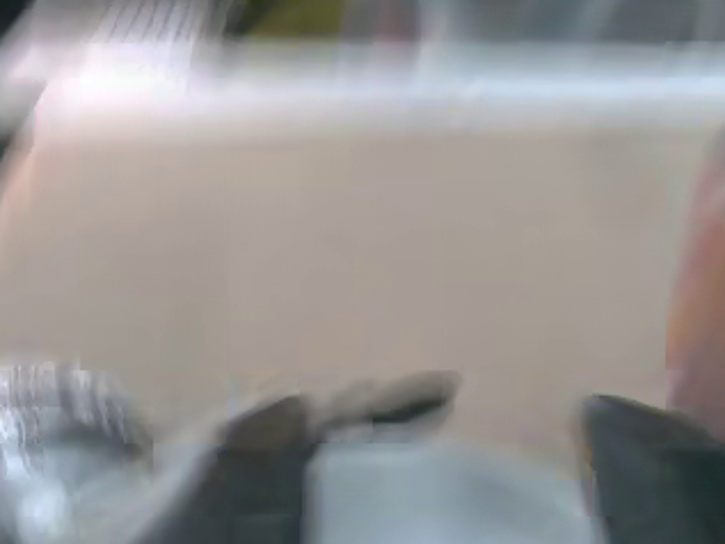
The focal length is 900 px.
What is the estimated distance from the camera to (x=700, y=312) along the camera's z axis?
0.886ft

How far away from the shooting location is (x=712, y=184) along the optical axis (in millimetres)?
255

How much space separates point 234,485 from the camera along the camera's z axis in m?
0.075

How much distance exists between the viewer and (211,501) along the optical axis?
0.073m

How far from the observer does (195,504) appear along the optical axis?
73mm

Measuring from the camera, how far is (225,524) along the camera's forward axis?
7.0cm

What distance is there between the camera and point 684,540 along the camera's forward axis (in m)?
0.068

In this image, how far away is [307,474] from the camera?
0.258 ft
